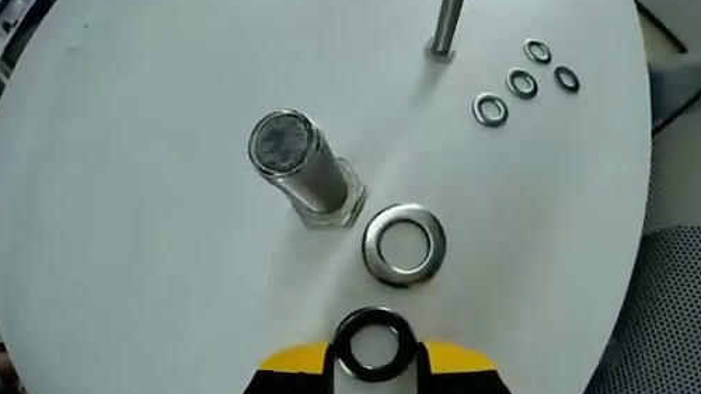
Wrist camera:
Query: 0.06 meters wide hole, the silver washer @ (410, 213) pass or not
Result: yep
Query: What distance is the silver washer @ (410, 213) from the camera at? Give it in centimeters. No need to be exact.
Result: The silver washer @ (410, 213) sits about 13 centimeters away.
